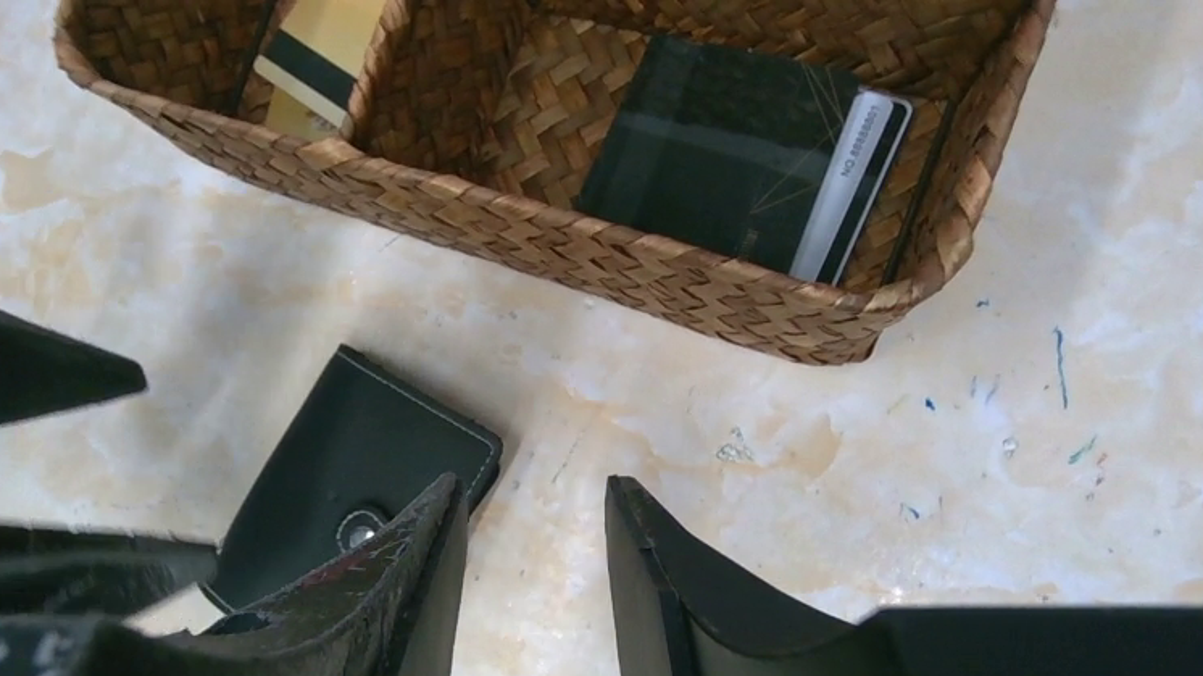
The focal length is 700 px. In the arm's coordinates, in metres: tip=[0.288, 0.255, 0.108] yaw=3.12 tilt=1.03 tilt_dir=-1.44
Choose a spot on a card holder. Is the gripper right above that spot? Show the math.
Card holder: pixel (373, 439)
Spot straight below the gripper: (606, 489)
Gap right in the image ≈ -0.080 m
Gap up in the image ≈ 0.016 m
Image right, in the arm's axes = (cos(yaw), sin(yaw)) = (cos(3.12), sin(3.12)) = (-1.000, 0.022)
Image up, in the arm's axes = (-sin(yaw), cos(yaw)) = (-0.022, -1.000)
Move = gap right × image right + gap up × image up = -0.080 × (-1.000, 0.022) + 0.016 × (-0.022, -1.000) = (0.080, -0.018) m
Goal = tip + move = (0.288, 0.255) + (0.080, -0.018) = (0.368, 0.237) m
Length of the move = √(0.080² + (-0.018)²) = 0.082 m
Lined up (within 0.02 m)? 0.082 ≥ 0.02, so no
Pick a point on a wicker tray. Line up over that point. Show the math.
Wicker tray: pixel (487, 95)
Spot straight below the gripper: (606, 489)
Gap right in the image ≈ -0.040 m
Gap up in the image ≈ 0.139 m
Image right, in the arm's axes = (cos(yaw), sin(yaw)) = (cos(3.12), sin(3.12)) = (-1.000, 0.022)
Image up, in the arm's axes = (-sin(yaw), cos(yaw)) = (-0.022, -1.000)
Move = gap right × image right + gap up × image up = -0.040 × (-1.000, 0.022) + 0.139 × (-0.022, -1.000) = (0.037, -0.140) m
Goal = tip + move = (0.288, 0.255) + (0.037, -0.140) = (0.325, 0.115) m
Length of the move = √(0.037² + (-0.140)²) = 0.145 m
Lined up to begin with (within 0.02 m)? 0.145 ≥ 0.02, so no
